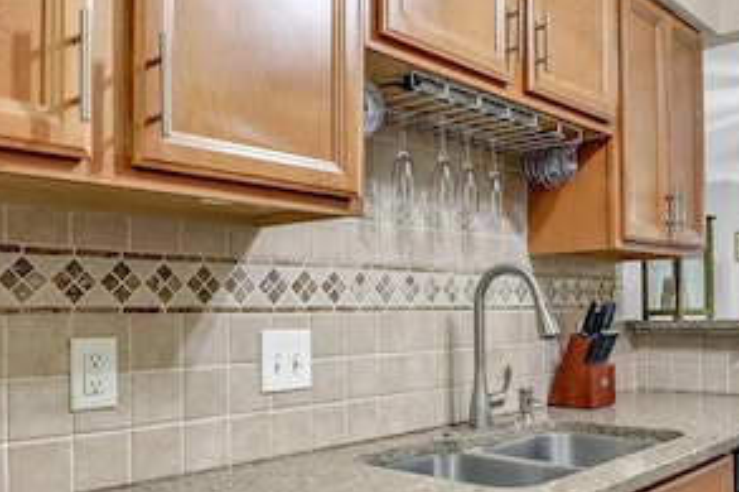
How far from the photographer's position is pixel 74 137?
3.31ft

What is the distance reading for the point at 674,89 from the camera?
2.40 meters

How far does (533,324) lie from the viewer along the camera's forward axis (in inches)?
89.9

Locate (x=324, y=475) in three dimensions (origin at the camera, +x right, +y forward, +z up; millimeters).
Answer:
(-77, 1375, -413)

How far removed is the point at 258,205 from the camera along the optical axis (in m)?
1.26

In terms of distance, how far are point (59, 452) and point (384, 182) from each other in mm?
928

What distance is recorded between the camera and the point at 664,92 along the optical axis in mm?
2329

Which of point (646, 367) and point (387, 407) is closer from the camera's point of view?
point (387, 407)

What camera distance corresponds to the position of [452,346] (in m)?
1.98

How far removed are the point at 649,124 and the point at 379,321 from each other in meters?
1.07

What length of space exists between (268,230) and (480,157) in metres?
0.77

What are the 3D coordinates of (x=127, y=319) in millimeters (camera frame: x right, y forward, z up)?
(-406, 1367, -129)

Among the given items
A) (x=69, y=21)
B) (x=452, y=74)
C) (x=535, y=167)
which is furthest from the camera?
(x=535, y=167)

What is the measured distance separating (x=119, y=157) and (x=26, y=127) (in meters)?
0.13

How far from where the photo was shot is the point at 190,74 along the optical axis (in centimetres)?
114

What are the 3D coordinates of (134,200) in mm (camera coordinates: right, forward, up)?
(-354, 1250, 66)

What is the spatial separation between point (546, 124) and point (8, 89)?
133cm

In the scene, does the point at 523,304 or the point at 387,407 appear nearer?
the point at 387,407

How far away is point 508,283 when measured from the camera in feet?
7.22

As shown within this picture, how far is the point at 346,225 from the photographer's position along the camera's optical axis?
1751 millimetres

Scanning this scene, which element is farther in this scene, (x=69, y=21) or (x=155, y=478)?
(x=155, y=478)

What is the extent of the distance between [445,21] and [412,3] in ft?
0.32

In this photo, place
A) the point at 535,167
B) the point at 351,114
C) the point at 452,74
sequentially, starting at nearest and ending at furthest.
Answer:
the point at 351,114, the point at 452,74, the point at 535,167
